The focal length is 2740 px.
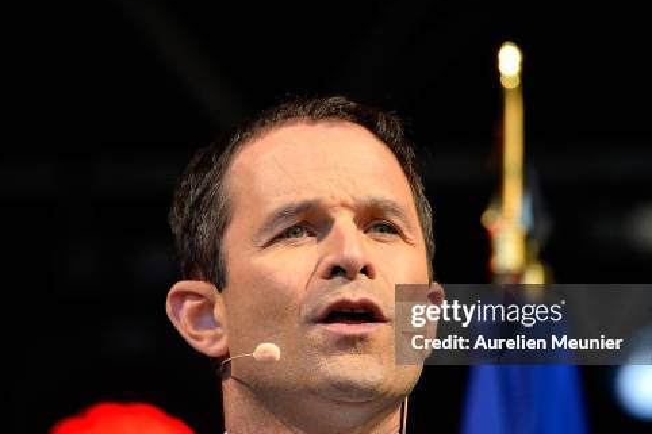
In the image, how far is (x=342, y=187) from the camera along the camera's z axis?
12.4 feet

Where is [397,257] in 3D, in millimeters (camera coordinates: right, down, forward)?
(97, 55, 3748)

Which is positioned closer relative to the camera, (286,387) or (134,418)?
(286,387)

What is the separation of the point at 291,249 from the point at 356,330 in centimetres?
21

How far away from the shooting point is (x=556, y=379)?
14.8 ft

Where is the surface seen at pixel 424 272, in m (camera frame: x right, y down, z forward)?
(0.14, 0.08, 3.84)

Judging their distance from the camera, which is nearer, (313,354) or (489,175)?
(313,354)

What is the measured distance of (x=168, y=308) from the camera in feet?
13.2

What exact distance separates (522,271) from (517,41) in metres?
0.84

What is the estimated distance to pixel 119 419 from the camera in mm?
4989

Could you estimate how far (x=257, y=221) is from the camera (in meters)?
3.78

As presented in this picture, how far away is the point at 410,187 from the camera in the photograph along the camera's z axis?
13.0 ft

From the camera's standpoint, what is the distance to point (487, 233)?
5.24 m

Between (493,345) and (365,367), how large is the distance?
0.62 metres

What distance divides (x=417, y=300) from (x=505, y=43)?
1923 millimetres

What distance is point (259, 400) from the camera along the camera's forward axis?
378cm

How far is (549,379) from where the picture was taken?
4.51 metres

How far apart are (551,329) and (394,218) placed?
423mm

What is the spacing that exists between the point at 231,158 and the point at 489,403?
32.7 inches

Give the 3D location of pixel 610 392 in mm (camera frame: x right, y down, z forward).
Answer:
(512, 316, 4929)

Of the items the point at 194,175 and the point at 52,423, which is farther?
the point at 52,423
